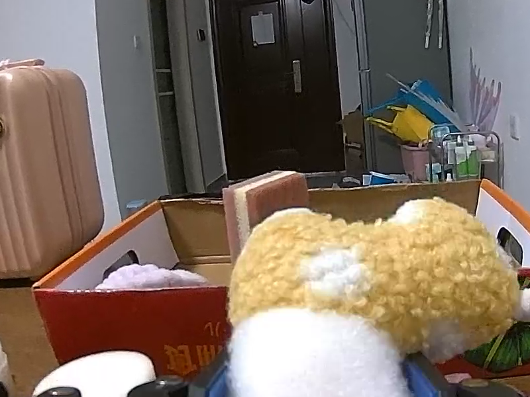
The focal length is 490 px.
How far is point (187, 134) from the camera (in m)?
4.078
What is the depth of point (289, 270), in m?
0.139
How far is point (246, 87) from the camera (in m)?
4.771
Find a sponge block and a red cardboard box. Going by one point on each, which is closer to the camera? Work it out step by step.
Sponge block: pixel (256, 198), depth ≈ 35.9 cm
Red cardboard box: pixel (179, 326), depth ≈ 27.5 cm
Depths: 27.5 < 35.9
Closer to the camera: red cardboard box
